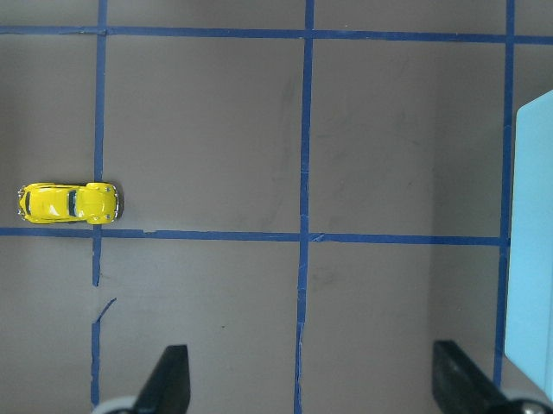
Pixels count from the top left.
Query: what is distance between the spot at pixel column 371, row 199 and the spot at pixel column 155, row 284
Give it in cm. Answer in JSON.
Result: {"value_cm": 27.7}
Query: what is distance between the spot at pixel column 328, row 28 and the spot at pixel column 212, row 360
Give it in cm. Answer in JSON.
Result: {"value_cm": 42.2}
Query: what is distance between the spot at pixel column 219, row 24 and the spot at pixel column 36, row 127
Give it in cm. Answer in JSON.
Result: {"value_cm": 25.0}
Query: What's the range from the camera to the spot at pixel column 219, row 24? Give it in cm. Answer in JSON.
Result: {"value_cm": 47.0}
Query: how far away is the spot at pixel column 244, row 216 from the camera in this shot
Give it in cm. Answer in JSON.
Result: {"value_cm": 47.7}
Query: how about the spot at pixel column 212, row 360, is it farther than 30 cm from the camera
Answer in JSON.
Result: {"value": true}
